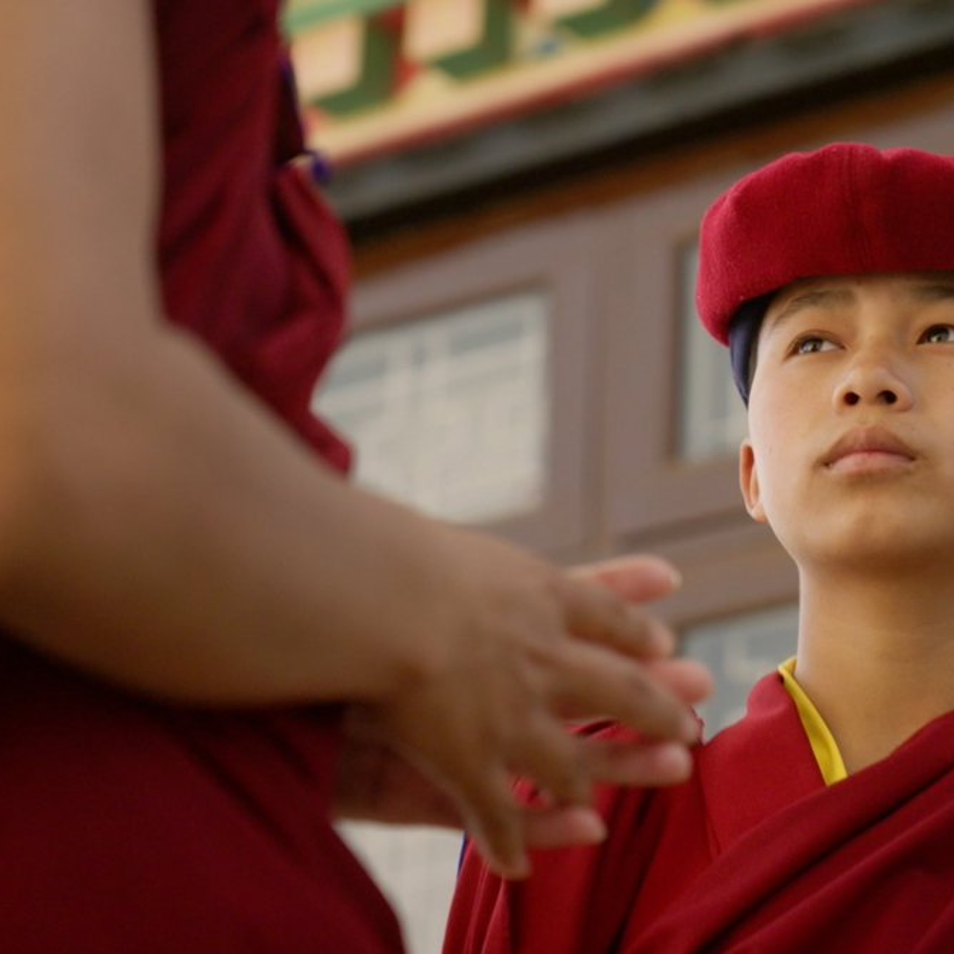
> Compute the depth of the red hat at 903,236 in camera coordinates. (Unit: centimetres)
I'd say 189.3 cm.
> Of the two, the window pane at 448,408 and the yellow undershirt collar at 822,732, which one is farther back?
The window pane is deeper.
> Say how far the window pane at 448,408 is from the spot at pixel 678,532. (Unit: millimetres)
It's about 378 mm.
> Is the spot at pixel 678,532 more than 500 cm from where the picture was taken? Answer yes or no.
No
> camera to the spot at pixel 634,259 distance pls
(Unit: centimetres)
It's 329.4 cm away.
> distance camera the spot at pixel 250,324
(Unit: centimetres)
136.1 cm.
